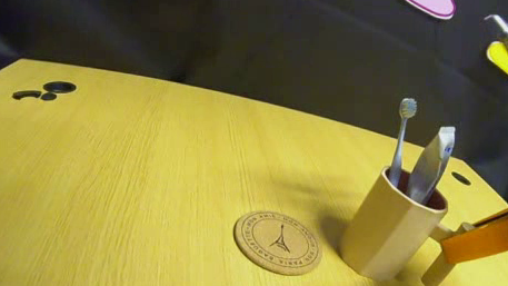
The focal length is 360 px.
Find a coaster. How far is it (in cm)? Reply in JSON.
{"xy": [278, 242], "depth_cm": 33.4}
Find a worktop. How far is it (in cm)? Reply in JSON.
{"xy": [35, 228], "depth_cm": 27.0}
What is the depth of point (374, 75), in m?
0.614
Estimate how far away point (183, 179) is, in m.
0.390
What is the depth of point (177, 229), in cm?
31.7
